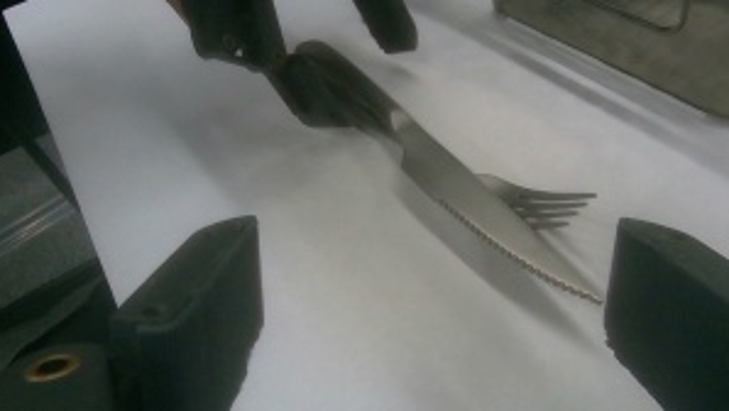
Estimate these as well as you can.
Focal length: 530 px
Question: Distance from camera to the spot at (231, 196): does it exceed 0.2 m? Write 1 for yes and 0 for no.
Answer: 1

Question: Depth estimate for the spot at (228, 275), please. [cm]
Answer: Approximately 8.3 cm.

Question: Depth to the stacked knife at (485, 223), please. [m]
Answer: Close to 0.191 m.

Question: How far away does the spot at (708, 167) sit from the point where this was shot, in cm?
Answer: Around 20.5 cm.

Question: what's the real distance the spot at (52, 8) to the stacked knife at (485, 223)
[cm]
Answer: Close to 41.9 cm.

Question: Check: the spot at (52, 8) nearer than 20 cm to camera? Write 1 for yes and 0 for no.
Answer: 0

